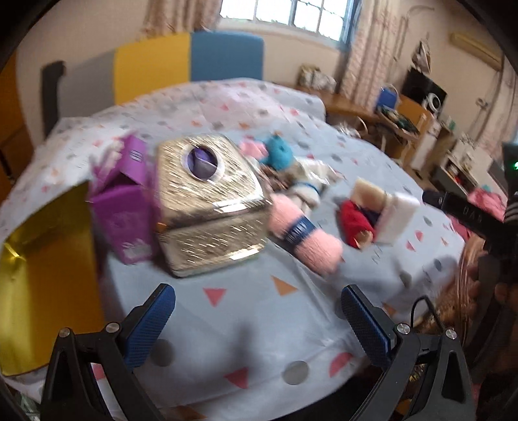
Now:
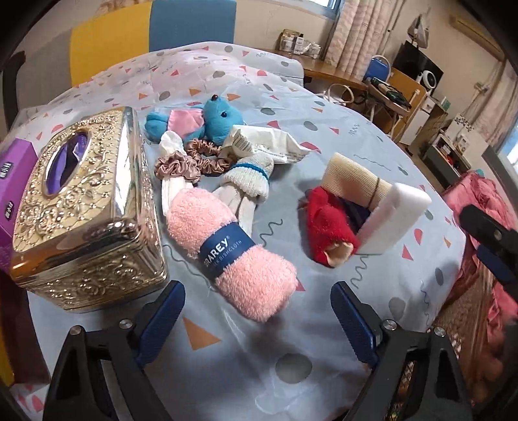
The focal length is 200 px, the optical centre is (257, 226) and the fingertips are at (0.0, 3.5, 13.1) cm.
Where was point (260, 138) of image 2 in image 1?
[310, 167]
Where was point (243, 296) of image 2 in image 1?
[315, 256]
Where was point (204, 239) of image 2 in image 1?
[289, 222]
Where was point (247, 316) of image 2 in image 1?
[317, 271]
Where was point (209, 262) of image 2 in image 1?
[292, 237]
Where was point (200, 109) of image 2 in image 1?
[263, 143]
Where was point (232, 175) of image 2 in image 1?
[298, 190]
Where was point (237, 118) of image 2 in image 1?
[290, 152]
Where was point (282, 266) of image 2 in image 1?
[335, 240]
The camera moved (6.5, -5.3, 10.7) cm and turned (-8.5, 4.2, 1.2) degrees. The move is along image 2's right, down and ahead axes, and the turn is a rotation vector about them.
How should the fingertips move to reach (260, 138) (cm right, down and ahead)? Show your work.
In image 1: (310, 167)
Lens distortion: too large to triangulate
Depth: about 21.1 cm
Right of the camera: about 0.3 cm
Down from the camera: about -10.0 cm
Offset = (right, down, depth) - fingertips = (0.3, -10.0, 21.1) - (0.0, 3.5, 13.1) = (0.3, -13.5, 8.0) cm
Would the fingertips close on that exact spot? no
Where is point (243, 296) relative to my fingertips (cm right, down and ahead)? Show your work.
In image 1: (315, 256)
Lens distortion: small
Without the rotation = (315, 256) rotated by (8.5, -4.2, -1.2) degrees = (299, 225)
Disparity in y = 225 - 296 = -71 px
Pixels from centre = 225 - 226 = -1 px
Depth = (focal length * move down - pixels from centre * move ahead) / disparity = (200 * (-5.3) - (-1) * 10.7) / (-71) = (-1060 - (-10.7)) / (-71) = -1049.3 / (-71) = 14.8 cm
Right of the camera: about -1.1 cm
Down from the camera: about 5.4 cm
Offset = (right, down, depth) - fingertips = (-1.1, 5.4, 14.8) - (0.0, 3.5, 13.1) = (-1.1, 1.9, 1.7) cm
Would the fingertips close on that exact spot? no
